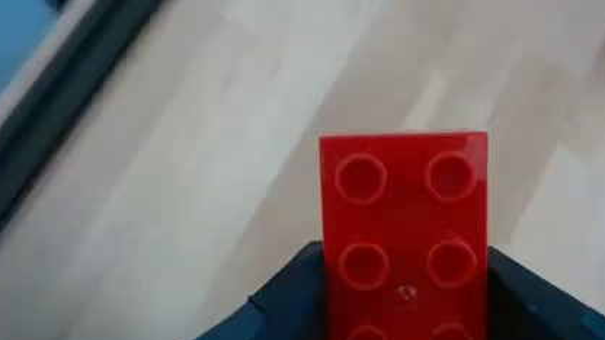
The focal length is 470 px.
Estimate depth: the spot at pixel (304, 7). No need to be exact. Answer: 28 centimeters
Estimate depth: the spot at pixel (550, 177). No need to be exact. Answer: 28 centimeters
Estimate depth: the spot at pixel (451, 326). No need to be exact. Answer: 9 centimeters
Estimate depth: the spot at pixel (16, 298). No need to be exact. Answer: 24 centimeters
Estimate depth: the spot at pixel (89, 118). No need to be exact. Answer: 26 centimeters
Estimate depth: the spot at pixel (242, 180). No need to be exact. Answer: 26 centimeters
